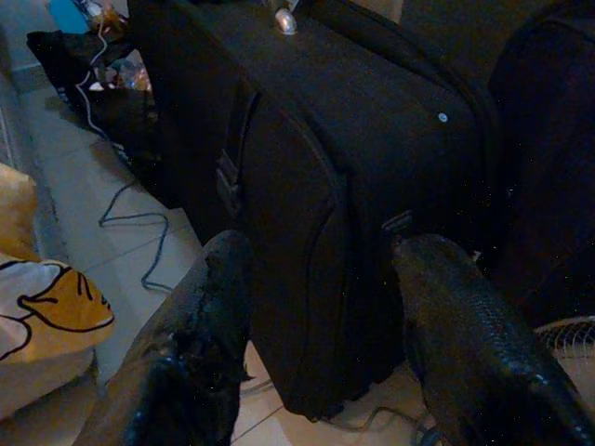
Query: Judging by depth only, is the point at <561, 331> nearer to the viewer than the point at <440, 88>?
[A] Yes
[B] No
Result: [B] No
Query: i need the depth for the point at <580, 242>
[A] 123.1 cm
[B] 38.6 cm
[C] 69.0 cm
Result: [B] 38.6 cm
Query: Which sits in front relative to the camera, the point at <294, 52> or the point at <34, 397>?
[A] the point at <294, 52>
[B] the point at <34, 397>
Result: [A] the point at <294, 52>
